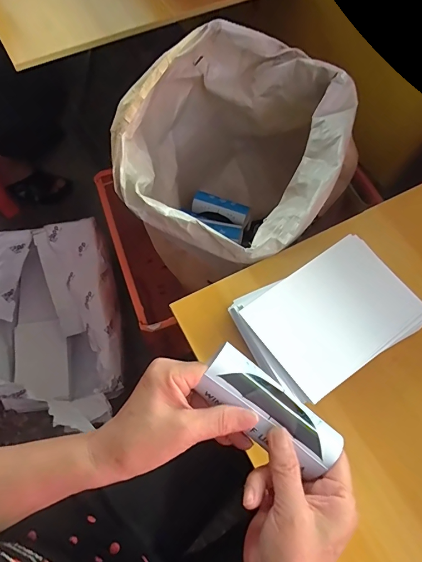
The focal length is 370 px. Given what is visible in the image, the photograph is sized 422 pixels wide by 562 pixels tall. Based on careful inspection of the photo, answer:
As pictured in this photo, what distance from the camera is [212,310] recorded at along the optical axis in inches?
17.12

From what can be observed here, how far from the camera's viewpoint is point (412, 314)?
41.9cm

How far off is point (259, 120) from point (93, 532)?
665 millimetres

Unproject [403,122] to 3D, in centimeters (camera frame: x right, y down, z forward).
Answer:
(51.1, -42.1, 98.2)

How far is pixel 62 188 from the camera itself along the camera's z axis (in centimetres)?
120.8

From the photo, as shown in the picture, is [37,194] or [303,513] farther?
[37,194]

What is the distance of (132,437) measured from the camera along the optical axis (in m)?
0.267

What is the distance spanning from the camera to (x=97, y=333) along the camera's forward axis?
0.825 metres

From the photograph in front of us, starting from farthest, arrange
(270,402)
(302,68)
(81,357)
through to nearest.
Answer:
(81,357), (302,68), (270,402)

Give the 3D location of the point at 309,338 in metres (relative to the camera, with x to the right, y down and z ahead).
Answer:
(0.106, 0.062, 0.401)

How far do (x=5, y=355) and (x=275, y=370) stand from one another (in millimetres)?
780

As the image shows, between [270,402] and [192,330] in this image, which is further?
[192,330]

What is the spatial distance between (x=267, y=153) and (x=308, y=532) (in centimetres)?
77.2

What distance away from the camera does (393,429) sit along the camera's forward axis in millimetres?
406

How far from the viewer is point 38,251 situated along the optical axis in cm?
88.1

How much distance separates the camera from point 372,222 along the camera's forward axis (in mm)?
508

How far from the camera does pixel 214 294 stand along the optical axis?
445 mm

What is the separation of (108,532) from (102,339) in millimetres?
459

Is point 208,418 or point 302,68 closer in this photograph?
point 208,418

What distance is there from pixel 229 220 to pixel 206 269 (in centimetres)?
19.7

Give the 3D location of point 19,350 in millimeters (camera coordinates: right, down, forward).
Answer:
(-473, 172, 913)

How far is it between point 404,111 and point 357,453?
0.919 meters

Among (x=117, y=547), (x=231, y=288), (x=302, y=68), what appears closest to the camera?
(x=117, y=547)
